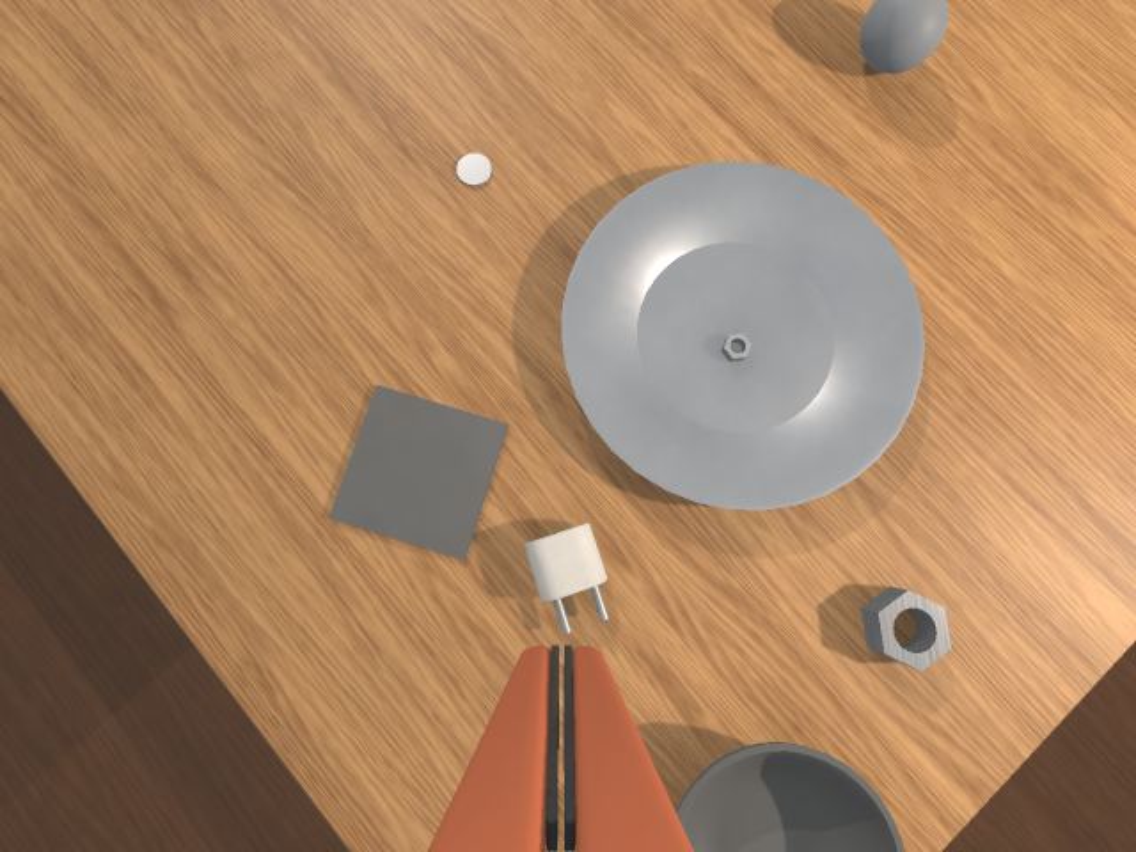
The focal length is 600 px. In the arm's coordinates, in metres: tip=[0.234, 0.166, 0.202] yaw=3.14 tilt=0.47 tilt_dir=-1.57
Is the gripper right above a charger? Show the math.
Charger: at (567, 568)
Spot straight below the gripper: (563, 577)
Gap right in the image ≈ 0.002 m
Gap up in the image ≈ 0.004 m
Image right, in the arm's axes = (cos(yaw), sin(yaw)) = (cos(3.14), sin(3.14)) = (-1.000, 0.002)
Image up, in the arm's axes = (-sin(yaw), cos(yaw)) = (-0.002, -1.000)
Move = gap right * image right + gap up * image up = 0.002 * (-1.000, 0.002) + 0.004 * (-0.002, -1.000) = (-0.002, -0.004) m
Target = tip + move = (0.234, 0.166) + (-0.002, -0.004) = (0.232, 0.162) m
Distance to move = sqrt((-0.002)^2 + (-0.004)^2) = 0.004 m
Lined up (within 0.02 m)? 0.004 < 0.02, so yes
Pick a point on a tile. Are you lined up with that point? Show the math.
Tile: at (419, 473)
Spot straight below the gripper: (563, 577)
Gap right in the image ≈ -0.074 m
Gap up in the image ≈ 0.051 m
Image right, in the arm's axes = (cos(yaw), sin(yaw)) = (cos(3.14), sin(3.14)) = (-1.000, 0.002)
Image up, in the arm's axes = (-sin(yaw), cos(yaw)) = (-0.002, -1.000)
Move = gap right * image right + gap up * image up = -0.074 * (-1.000, 0.002) + 0.051 * (-0.002, -1.000) = (0.074, -0.051) m
Target = tip + move = (0.234, 0.166) + (0.074, -0.051) = (0.308, 0.115) m
Distance to move = sqrt(0.074^2 + (-0.051)^2) = 0.090 m
Lined up (within 0.02 m)? 0.090 >= 0.02, so no
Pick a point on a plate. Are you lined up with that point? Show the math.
Plate: at (767, 290)
Spot straight below the gripper: (563, 577)
Gap right in the image ≈ 0.110 m
Gap up in the image ≈ 0.150 m
Image right, in the arm's axes = (cos(yaw), sin(yaw)) = (cos(3.14), sin(3.14)) = (-1.000, 0.002)
Image up, in the arm's axes = (-sin(yaw), cos(yaw)) = (-0.002, -1.000)
Move = gap right * image right + gap up * image up = 0.110 * (-1.000, 0.002) + 0.150 * (-0.002, -1.000) = (-0.110, -0.150) m
Target = tip + move = (0.234, 0.166) + (-0.110, -0.150) = (0.124, 0.016) m
Distance to move = sqrt((-0.110)^2 + (-0.150)^2) = 0.186 m
Lined up (within 0.02 m)? 0.186 >= 0.02, so no
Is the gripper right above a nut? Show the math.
Nut: at (741, 341)
Spot straight below the gripper: (563, 577)
Gap right in the image ≈ 0.093 m
Gap up in the image ≈ 0.120 m
Image right, in the arm's axes = (cos(yaw), sin(yaw)) = (cos(3.14), sin(3.14)) = (-1.000, 0.002)
Image up, in the arm's axes = (-sin(yaw), cos(yaw)) = (-0.002, -1.000)
Move = gap right * image right + gap up * image up = 0.093 * (-1.000, 0.002) + 0.120 * (-0.002, -1.000) = (-0.093, -0.120) m
Target = tip + move = (0.234, 0.166) + (-0.093, -0.120) = (0.141, 0.046) m
Distance to move = sqrt((-0.093)^2 + (-0.120)^2) = 0.152 m
Lined up (within 0.02 m)? 0.152 >= 0.02, so no
